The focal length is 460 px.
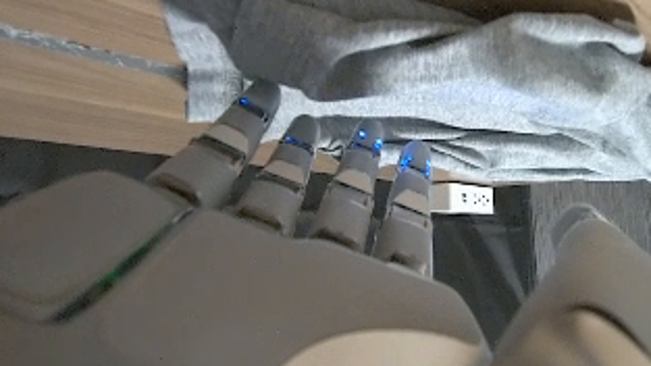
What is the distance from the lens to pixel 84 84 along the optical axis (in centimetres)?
28.2

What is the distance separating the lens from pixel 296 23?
14.3 centimetres

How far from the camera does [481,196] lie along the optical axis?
2.675ft

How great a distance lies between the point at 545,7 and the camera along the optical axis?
0.563ft

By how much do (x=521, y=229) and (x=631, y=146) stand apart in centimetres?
80.5

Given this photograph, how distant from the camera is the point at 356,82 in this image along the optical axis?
0.150 meters

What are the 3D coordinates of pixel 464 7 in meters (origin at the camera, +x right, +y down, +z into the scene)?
(0.056, -0.065, 0.174)

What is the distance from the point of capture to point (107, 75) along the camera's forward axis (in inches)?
10.49

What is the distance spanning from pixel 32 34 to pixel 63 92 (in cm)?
9.4

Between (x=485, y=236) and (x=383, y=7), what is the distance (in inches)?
33.19

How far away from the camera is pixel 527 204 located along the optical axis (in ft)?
3.217

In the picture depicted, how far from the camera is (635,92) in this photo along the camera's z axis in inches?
7.06

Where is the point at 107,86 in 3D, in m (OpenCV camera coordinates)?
(-0.128, -0.055, 0.286)

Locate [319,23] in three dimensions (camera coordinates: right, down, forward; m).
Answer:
(-0.002, -0.047, 0.142)

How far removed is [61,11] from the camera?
0.190 metres
